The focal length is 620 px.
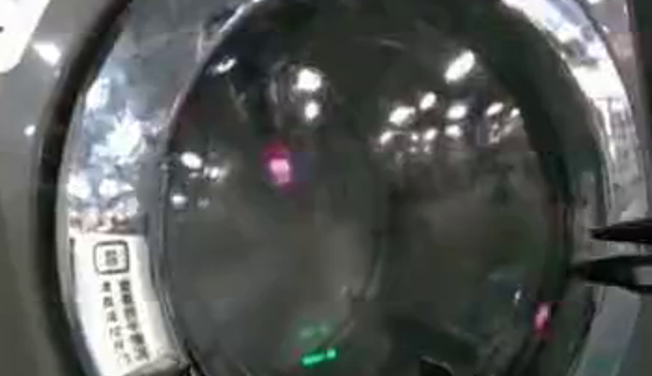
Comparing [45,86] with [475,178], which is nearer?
[45,86]

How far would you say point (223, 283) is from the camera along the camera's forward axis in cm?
51.0

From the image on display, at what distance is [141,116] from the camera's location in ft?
1.500

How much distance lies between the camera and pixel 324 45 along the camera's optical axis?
0.539 m

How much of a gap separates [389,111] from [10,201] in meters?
0.330

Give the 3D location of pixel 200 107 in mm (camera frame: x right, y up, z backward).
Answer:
(-99, 62, -485)

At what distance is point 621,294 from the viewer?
0.628 m

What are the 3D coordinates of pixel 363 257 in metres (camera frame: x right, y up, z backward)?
(0.034, -0.067, -0.591)

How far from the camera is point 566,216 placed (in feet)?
2.052

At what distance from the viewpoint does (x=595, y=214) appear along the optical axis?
0.616 metres

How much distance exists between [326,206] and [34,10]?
0.283 meters

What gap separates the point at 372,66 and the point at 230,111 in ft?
0.459

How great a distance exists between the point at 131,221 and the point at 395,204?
0.258 meters

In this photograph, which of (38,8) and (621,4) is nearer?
(38,8)

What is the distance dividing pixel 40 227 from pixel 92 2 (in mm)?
171

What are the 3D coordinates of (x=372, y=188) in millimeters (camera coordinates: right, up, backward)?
(42, -1, -586)

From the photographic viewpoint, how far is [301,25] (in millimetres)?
520

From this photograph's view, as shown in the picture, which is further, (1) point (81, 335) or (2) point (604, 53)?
(2) point (604, 53)

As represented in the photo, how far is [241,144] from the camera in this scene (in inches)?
20.31

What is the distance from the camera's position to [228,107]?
1.649 ft

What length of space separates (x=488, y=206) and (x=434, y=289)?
9.7 cm
